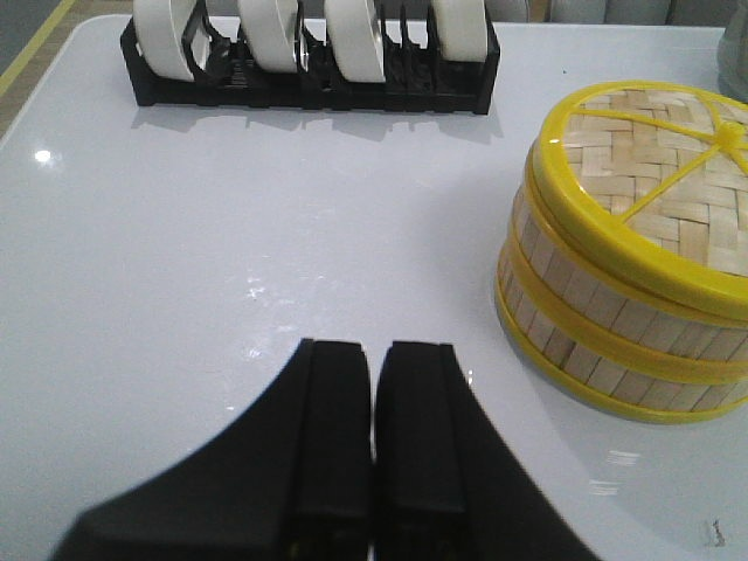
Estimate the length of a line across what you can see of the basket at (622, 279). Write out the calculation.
Actual span: about 24.6 cm
Opposite edges: (621, 82), (621, 414)
Apparent span = 414 - 82 = 332 px
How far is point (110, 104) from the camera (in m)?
0.65
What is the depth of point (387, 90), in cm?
64.8
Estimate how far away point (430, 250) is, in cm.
51.8
